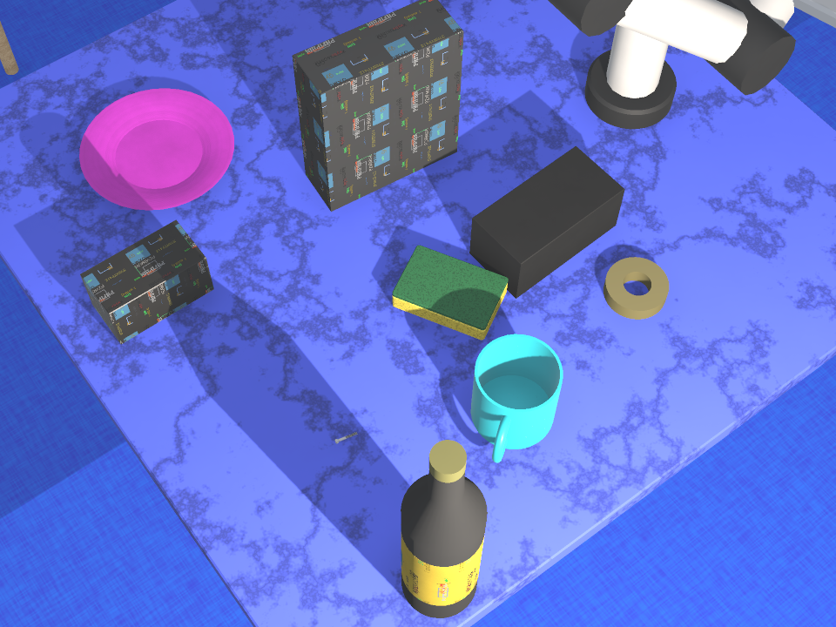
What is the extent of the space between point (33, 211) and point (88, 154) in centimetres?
9.5

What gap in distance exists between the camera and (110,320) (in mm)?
1360

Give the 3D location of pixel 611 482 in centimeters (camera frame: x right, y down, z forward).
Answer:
(20.3, 17.7, 131.5)

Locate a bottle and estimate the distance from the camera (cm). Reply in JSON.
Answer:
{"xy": [442, 535], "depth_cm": 106.7}

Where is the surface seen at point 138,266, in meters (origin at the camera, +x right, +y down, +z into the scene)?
(-0.304, -0.052, 1.368)

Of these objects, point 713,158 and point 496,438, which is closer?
point 496,438

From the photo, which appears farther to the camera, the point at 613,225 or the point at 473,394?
the point at 613,225

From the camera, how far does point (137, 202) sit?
147.6 centimetres

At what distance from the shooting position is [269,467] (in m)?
1.32

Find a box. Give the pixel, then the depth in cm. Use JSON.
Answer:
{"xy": [148, 281], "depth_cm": 135.8}

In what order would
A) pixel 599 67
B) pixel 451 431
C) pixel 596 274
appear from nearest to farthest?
pixel 451 431
pixel 596 274
pixel 599 67

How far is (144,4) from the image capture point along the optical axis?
8.909ft

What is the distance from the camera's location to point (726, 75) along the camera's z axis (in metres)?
1.46

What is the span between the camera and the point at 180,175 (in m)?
1.51

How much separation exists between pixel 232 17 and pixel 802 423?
122.9 cm

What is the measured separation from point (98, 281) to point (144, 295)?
0.05m

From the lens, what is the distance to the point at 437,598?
1.19m

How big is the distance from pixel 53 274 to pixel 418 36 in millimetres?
498

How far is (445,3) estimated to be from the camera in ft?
5.46
